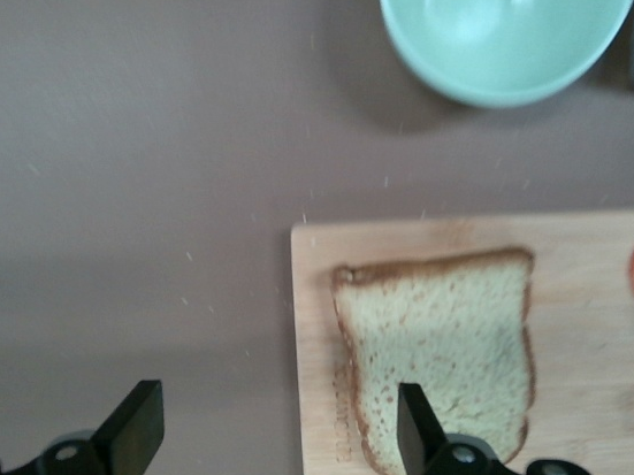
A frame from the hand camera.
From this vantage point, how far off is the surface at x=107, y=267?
10.9 in

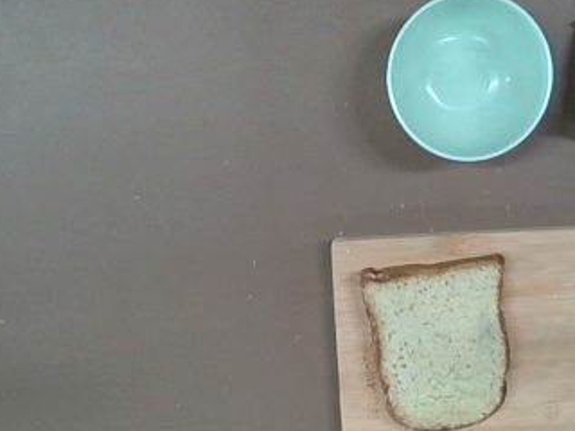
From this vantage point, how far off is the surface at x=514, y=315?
21.7 in

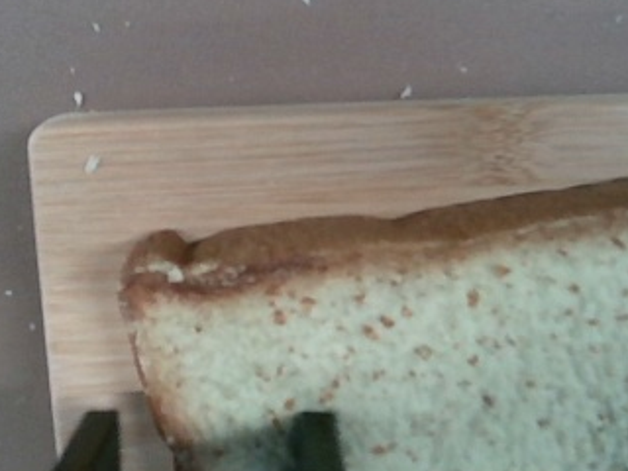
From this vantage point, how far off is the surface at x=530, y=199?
6.5 in

